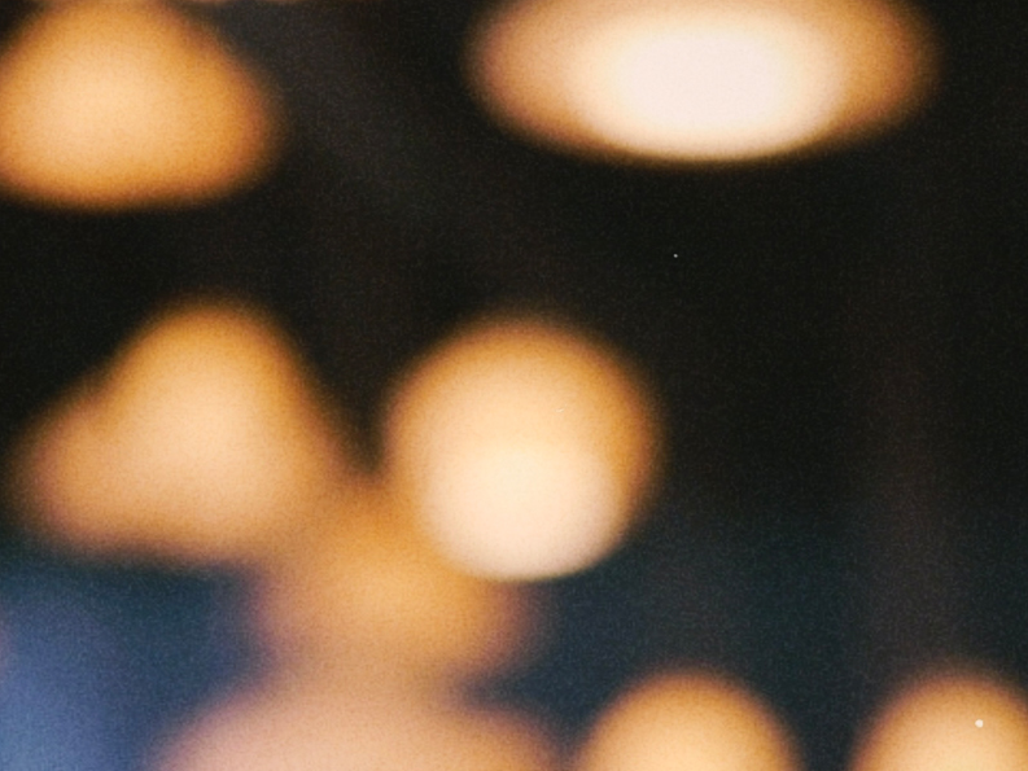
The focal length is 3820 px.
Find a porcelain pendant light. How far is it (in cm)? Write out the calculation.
Position in the image: (707, 48)
Edge pixels: (468, 64), (924, 38)
Size in the image = sqrt((924 - 468)**2 + (64 - 38)**2) = 457 px
Physical size ~ 25.0 cm
Distance = focal length * physical size / size in the image = 3820 * 25.0 / 457 = 209.0 cm
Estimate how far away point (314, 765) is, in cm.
191.8
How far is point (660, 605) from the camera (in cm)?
202.8
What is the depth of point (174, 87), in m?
2.118
